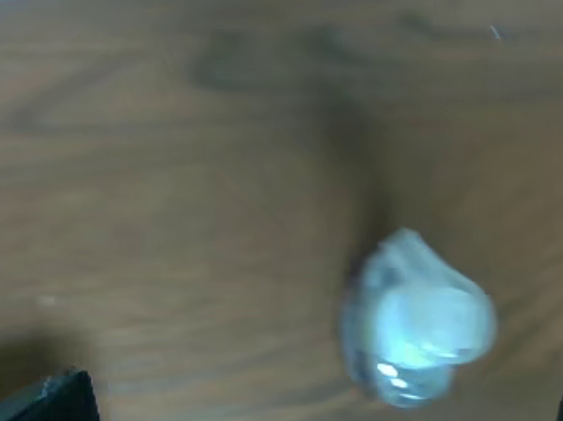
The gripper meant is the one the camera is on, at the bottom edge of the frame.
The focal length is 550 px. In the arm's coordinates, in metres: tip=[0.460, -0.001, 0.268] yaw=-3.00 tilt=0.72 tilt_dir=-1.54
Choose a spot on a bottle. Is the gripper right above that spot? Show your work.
Bottle: at (418, 315)
Spot straight below the gripper: (281, 388)
Error right in the picture: about 0.052 m
Error up in the picture: about 0.033 m
Picture right, in the arm's axes = (cos(yaw), sin(yaw)) = (cos(-3.00), sin(-3.00)) = (-0.990, -0.141)
Picture up, in the arm's axes = (-sin(yaw), cos(yaw)) = (0.141, -0.990)
Move = error right * picture right + error up * picture up = 0.052 * (-0.990, -0.141) + 0.033 * (0.141, -0.990) = (-0.047, -0.040) m
Target = tip + move = (0.460, -0.001) + (-0.047, -0.040) = (0.413, -0.041) m
Length of the move = sqrt((-0.047)^2 + (-0.040)^2) = 0.062 m
Lined up (within 0.02 m)? 0.062 >= 0.02, so no
